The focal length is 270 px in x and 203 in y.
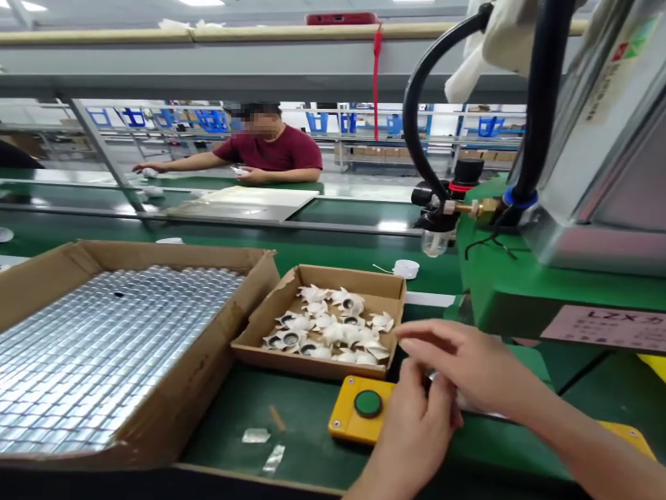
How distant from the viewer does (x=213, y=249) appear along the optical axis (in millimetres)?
537

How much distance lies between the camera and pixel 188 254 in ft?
1.82

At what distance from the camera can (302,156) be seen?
1.44 metres

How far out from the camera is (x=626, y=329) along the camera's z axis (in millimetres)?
92

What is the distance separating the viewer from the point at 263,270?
1.546 ft

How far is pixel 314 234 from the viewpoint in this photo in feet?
4.57

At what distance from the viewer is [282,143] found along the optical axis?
145.0 cm

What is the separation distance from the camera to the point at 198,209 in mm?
963

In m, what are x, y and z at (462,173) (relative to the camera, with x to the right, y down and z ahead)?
(0.137, -0.109, 0.263)

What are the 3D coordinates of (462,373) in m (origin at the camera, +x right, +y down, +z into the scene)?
(0.098, 0.125, 0.197)

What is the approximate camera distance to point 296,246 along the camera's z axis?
1.49 metres
